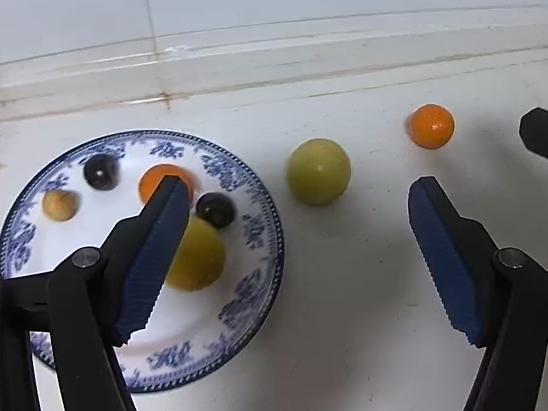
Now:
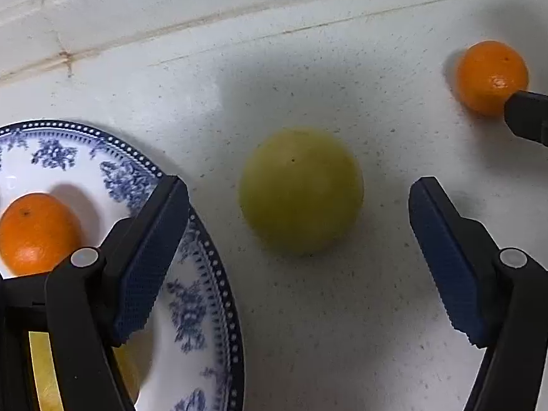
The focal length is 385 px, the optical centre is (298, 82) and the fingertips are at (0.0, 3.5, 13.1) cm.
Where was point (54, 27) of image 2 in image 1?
[160, 75]
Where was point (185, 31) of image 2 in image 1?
[249, 89]
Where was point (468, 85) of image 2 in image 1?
[417, 129]
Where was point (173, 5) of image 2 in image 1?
[242, 72]
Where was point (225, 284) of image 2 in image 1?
[276, 215]
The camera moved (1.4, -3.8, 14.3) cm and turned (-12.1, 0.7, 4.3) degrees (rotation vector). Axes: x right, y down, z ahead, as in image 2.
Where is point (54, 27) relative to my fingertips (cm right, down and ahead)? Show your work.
Same point in image 1: (160, 75)
Lens distortion: too large to triangulate
Depth ≈ 20.5 cm
Right of the camera ≈ -15.3 cm
Down from the camera ≈ -3.5 cm
From the fingertips = (right, down, depth) − fingertips = (-15.3, -3.5, 20.5) − (0.0, 3.5, 13.1) = (-15.3, -7.0, 7.4) cm
Between the fingers? no
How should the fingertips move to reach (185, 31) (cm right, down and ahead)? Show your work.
Same point in image 1: (249, 89)
Lens distortion: small
With the camera's turn undone = (249, 89) rotated by (12.1, -0.7, -4.3) degrees = (241, 11)
Disparity in x = 241 − 185 = 56 px
Pixels from centre = 241 − 298 = -57 px
Depth = (focal length × move right − pixels from centre × move ahead) ÷ disparity = (385 × 1.4 − (-57) × 14.3) ÷ 56 = (539 − (-815.1)) ÷ 56 = 1354.1 ÷ 56 = 24.2 cm
Right of the camera ≈ -7.3 cm
Down from the camera ≈ -3.3 cm
From the fingertips = (right, down, depth) − fingertips = (-7.3, -3.3, 24.2) − (0.0, 3.5, 13.1) = (-7.3, -6.8, 11.1) cm
Between the fingers? no
